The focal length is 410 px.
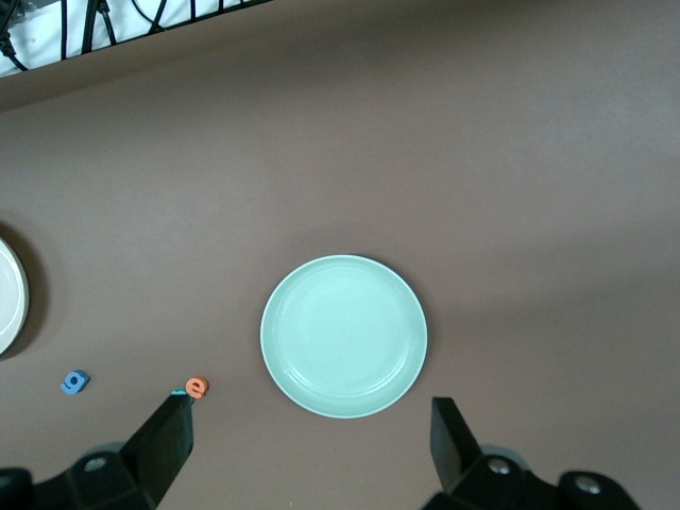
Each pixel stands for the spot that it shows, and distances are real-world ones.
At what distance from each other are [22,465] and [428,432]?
557 millimetres

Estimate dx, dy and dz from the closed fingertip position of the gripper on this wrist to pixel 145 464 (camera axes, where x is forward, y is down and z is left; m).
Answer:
(-0.049, -0.001, 0.045)

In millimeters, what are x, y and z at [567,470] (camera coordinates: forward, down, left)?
(508, 267, -281)

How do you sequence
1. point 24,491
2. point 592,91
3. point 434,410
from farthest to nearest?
point 592,91 → point 434,410 → point 24,491

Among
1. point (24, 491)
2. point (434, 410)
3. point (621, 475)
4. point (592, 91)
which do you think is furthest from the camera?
point (621, 475)

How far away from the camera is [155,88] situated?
507 millimetres

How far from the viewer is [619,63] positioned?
1.523ft

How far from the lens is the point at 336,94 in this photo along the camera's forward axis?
1.609ft

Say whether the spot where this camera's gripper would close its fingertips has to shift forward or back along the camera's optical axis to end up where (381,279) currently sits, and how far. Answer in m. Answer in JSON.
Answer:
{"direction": "forward", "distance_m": 0.329}

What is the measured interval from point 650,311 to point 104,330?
2.243ft

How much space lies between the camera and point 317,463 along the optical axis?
1.746 feet

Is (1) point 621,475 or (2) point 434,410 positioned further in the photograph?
(1) point 621,475

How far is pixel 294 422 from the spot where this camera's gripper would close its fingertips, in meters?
0.400

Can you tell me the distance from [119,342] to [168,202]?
0.649 feet

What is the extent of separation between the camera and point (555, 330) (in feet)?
1.623

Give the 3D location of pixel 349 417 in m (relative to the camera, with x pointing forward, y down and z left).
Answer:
(0.501, 0.196, -0.008)

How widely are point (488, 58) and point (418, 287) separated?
11.01 inches

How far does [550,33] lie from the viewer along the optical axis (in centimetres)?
46.7

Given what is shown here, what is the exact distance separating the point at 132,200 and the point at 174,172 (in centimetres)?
6.7

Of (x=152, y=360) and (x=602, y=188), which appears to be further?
(x=152, y=360)

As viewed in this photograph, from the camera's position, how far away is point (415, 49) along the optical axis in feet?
1.573

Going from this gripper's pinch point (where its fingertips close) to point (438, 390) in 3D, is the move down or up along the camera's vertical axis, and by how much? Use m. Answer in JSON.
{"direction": "down", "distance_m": 0.107}

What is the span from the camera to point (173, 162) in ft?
1.681

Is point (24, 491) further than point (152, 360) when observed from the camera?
No

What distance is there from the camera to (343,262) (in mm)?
493

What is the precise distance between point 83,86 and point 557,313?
2.138ft

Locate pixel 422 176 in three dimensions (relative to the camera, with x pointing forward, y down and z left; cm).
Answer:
(49.1, -9.5, -9.5)
